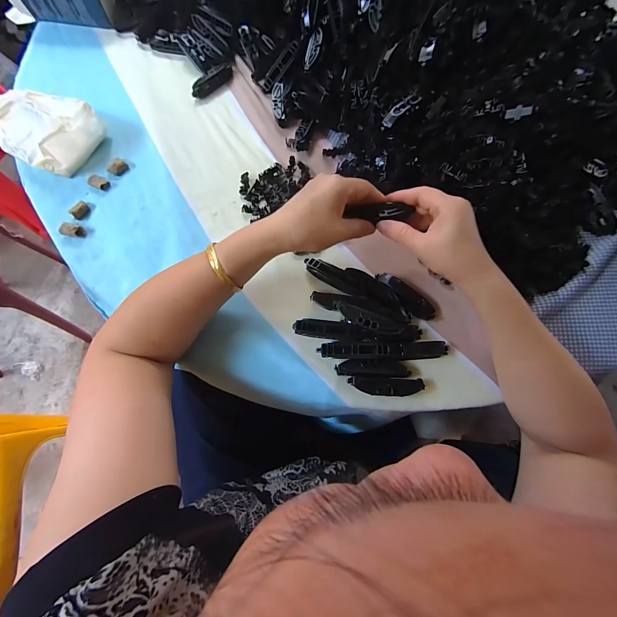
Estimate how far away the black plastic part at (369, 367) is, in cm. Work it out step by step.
Edges: (335, 369), (409, 369)
Physical size ≈ 8.1 cm
Size in pixels = 409 - 335 = 74 px
Focal length ≈ 300 px
Distance = focal length * physical size / size in pixels = 300 * 8.1 / 74 = 32.8 cm
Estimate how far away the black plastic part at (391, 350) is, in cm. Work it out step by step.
Edges: (319, 352), (449, 350)
Physical size ≈ 14.3 cm
Size in pixels = sqrt((449 - 319)^2 + (352 - 350)^2) = 130 px
Distance = focal length * physical size / size in pixels = 300 * 14.3 / 130 = 33.0 cm
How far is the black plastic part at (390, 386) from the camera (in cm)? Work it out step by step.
Edges: (348, 383), (425, 386)
Physical size ≈ 8.3 cm
Size in pixels = sqrt((425 - 348)^2 + (386 - 383)^2) = 77 px
Distance = focal length * physical size / size in pixels = 300 * 8.3 / 77 = 32.3 cm
